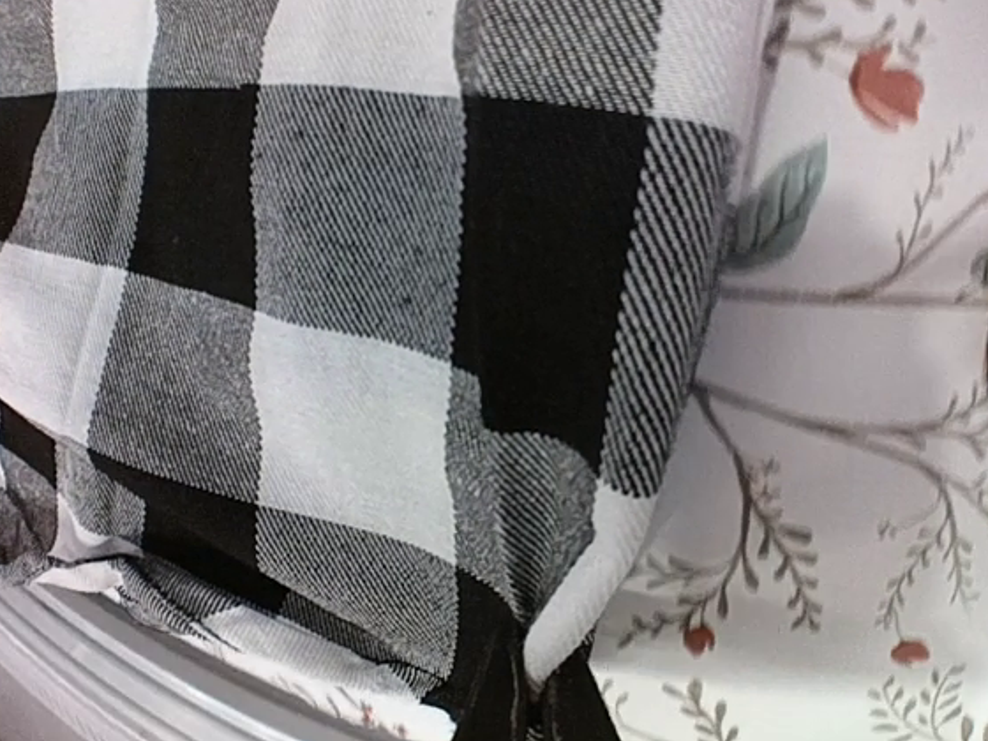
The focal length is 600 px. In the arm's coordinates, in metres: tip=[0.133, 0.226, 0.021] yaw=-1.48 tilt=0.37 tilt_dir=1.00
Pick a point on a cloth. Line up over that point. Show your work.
Cloth: at (341, 203)
Going straight down, the gripper lands at: (555, 595)
Error right in the picture ≈ -0.032 m
Error up in the picture ≈ 0.072 m
Picture right, in the arm's axes = (cos(yaw), sin(yaw)) = (cos(-1.48), sin(-1.48)) = (0.091, -0.996)
Picture up, in the arm's axes = (-sin(yaw), cos(yaw)) = (0.996, 0.091)
Move = error right × picture right + error up × picture up = -0.032 × (0.091, -0.996) + 0.072 × (0.996, 0.091) = (0.069, 0.038) m
Goal = tip + move = (0.133, 0.226) + (0.069, 0.038) = (0.202, 0.264) m
Distance to move = √(0.069² + 0.038²) = 0.079 m
Already lined up (within 0.02 m)? 0.079 ≥ 0.02, so no
